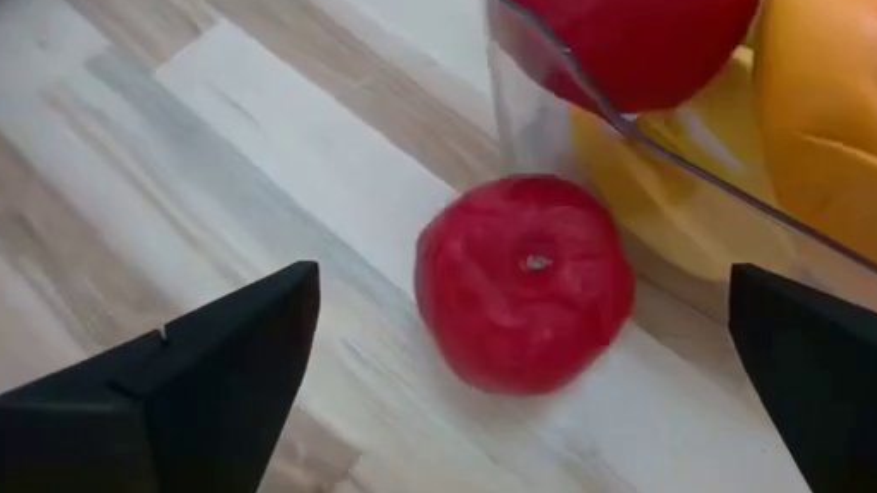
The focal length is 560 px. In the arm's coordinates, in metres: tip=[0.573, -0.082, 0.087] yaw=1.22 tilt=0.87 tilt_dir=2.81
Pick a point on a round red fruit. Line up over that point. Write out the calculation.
Round red fruit: pixel (524, 282)
Going straight down, the gripper lands at: (517, 341)
Offset right in the image ≈ 0.003 m
Offset up in the image ≈ 0.015 m
Image right, in the arm's axes = (cos(yaw), sin(yaw)) = (cos(1.22), sin(1.22)) = (0.344, 0.939)
Image up, in the arm's axes = (-sin(yaw), cos(yaw)) = (-0.939, 0.344)
Move = offset right * image right + offset up * image up = 0.003 * (0.344, 0.939) + 0.015 * (-0.939, 0.344) = (-0.013, 0.008) m
Goal = tip + move = (0.573, -0.082) + (-0.013, 0.008) = (0.560, -0.074) m
Distance to move = sqrt((-0.013)^2 + 0.008^2) = 0.015 m
Lined up already (within 0.02 m)? 0.015 < 0.02, so yes
